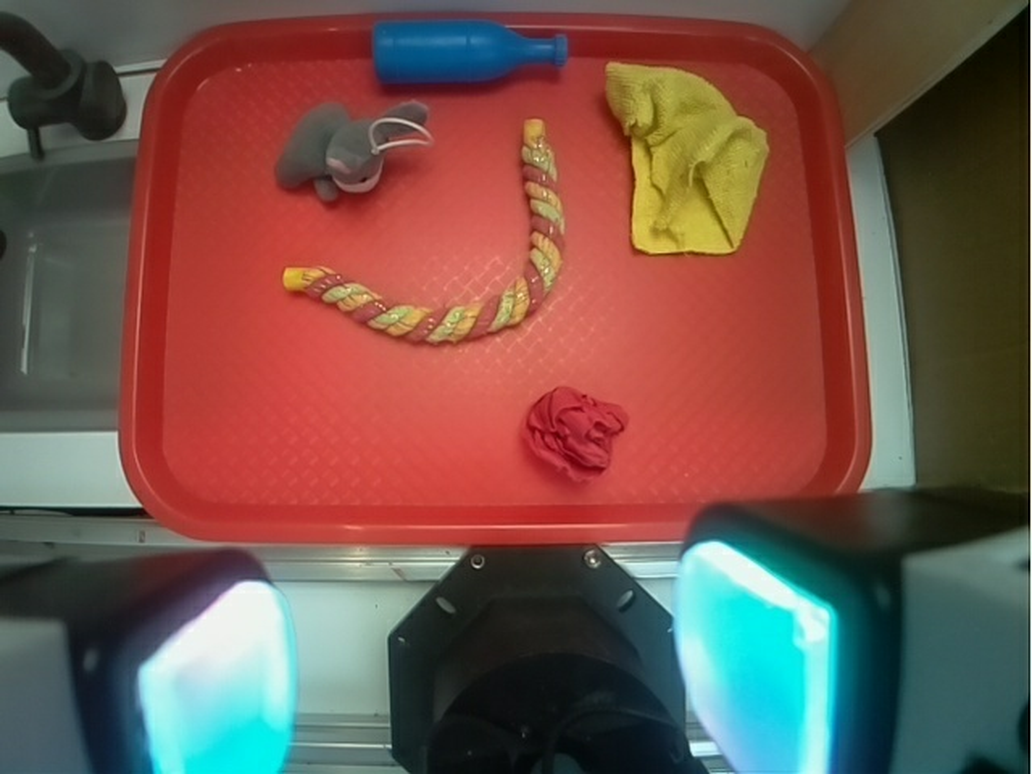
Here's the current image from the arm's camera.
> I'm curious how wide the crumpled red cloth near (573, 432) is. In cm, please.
It measures about 4.5cm.
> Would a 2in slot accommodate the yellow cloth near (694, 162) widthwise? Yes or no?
no
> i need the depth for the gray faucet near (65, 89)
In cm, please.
Approximately 27.7cm.
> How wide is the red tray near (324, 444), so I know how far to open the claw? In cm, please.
I'd say 25.1cm.
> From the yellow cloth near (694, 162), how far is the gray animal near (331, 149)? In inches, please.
Somewhere around 7.3in.
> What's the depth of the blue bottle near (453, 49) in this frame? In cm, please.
Somewhere near 27.4cm.
